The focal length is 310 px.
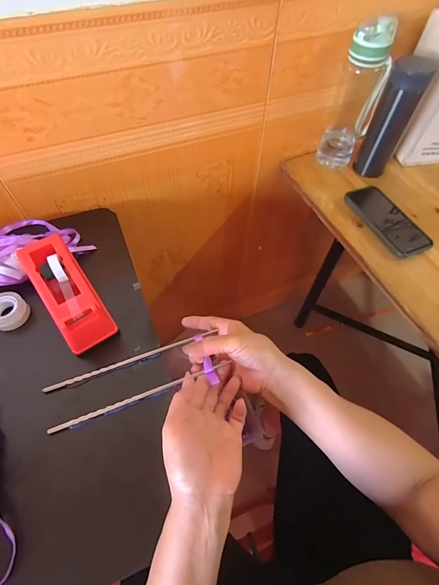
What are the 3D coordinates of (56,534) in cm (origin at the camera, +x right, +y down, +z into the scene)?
(-16.5, 24.5, 31.3)

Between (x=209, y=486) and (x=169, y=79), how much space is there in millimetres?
521

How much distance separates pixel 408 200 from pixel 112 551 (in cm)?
70.1

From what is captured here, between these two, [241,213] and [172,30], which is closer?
[172,30]

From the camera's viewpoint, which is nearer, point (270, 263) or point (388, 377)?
point (270, 263)

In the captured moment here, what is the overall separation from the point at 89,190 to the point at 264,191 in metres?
0.381

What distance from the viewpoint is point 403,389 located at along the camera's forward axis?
47.26 inches

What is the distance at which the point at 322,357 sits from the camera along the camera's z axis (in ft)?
4.255

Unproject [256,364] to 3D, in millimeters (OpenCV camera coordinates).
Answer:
(43, 83, 357)

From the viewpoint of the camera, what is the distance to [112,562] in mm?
300

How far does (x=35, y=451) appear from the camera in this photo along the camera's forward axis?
34.1cm

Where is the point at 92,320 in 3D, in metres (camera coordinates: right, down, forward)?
(-0.148, 0.032, 0.361)

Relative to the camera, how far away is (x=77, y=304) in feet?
1.189

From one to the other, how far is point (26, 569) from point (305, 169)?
2.378 feet

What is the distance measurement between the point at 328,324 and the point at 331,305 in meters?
0.229

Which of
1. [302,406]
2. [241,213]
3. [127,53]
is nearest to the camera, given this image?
[302,406]

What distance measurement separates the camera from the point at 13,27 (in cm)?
35.0

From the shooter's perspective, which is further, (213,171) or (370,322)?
(370,322)

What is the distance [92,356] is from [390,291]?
453 mm

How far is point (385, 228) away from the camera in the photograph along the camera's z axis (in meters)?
0.794

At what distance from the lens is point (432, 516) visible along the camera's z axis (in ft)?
0.975

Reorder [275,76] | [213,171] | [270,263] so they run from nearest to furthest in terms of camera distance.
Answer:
[275,76], [213,171], [270,263]

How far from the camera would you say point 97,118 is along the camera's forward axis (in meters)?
0.457
